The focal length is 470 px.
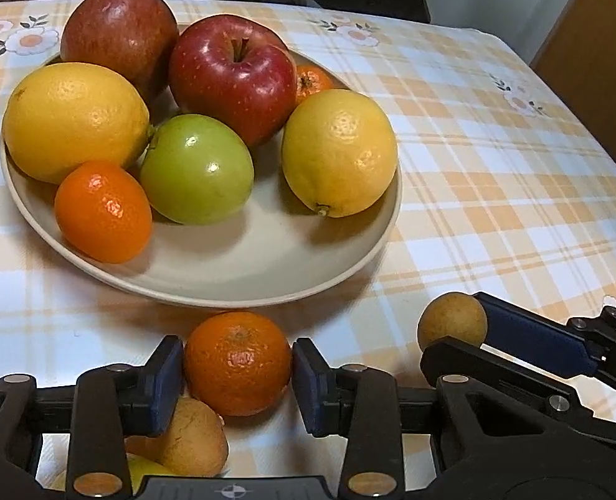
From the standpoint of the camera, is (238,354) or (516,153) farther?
(516,153)

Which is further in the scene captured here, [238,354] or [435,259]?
[435,259]

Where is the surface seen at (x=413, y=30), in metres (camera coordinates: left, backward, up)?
(-0.114, -0.431, 0.221)

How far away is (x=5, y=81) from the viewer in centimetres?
22.1

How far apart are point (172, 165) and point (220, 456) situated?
0.354 feet

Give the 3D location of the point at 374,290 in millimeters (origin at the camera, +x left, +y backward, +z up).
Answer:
(-31, -219, -19)

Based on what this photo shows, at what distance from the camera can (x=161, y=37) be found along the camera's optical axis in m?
0.200

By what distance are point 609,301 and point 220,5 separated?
38.1 cm

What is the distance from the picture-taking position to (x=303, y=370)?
5.09 inches

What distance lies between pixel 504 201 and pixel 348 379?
230mm

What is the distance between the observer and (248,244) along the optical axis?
0.206 meters

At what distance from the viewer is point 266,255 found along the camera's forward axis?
0.205 m

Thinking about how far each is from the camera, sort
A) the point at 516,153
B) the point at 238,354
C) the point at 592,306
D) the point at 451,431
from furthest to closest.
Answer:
the point at 516,153 > the point at 592,306 > the point at 238,354 > the point at 451,431

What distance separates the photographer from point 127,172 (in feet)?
0.599

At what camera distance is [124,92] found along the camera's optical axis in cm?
17.2

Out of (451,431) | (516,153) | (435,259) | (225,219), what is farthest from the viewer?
(516,153)

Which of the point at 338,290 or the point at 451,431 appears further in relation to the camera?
the point at 338,290

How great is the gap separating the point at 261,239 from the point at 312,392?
0.105 meters

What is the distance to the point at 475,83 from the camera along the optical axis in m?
0.397

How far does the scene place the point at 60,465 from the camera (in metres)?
0.127

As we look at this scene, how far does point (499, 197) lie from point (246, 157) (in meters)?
0.190

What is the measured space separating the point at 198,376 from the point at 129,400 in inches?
1.94

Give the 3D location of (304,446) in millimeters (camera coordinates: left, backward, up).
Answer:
(-1, -165, -74)
